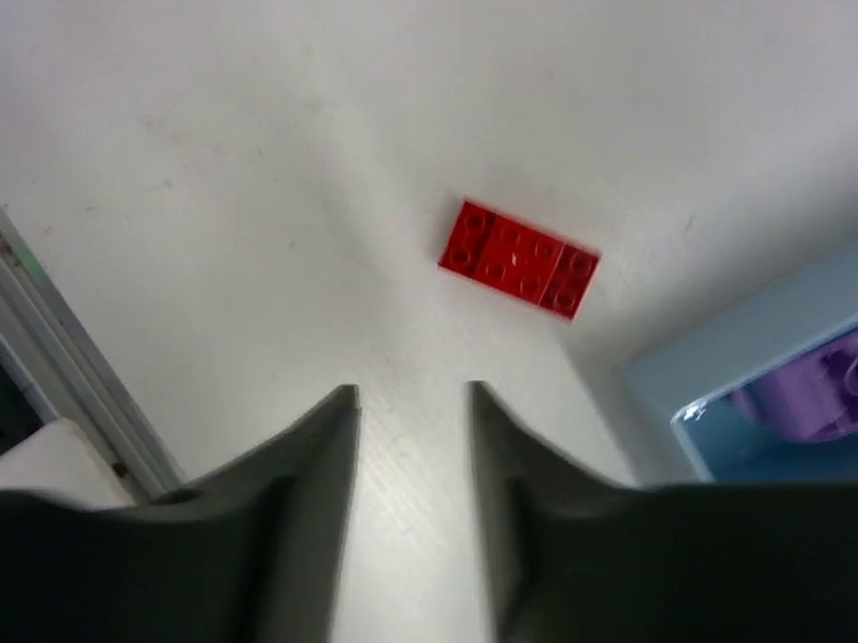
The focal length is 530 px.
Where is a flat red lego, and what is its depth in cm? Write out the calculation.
Location: (519, 259)
Edge pixels: (451, 232), (588, 287)
Apparent size = sqrt((588 - 451)^2 + (287 - 232)^2) = 148 px
Actual size ≈ 6.4 cm
Distance from the camera = focal length * actual size / apparent size = 530 * 6.4 / 148 = 22.9 cm
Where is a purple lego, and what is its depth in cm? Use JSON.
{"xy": [811, 394], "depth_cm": 18.5}
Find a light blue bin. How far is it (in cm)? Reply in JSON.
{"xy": [751, 348], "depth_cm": 18.6}
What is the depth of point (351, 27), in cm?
23.0
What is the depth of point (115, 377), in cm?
26.6
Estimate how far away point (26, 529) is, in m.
0.033
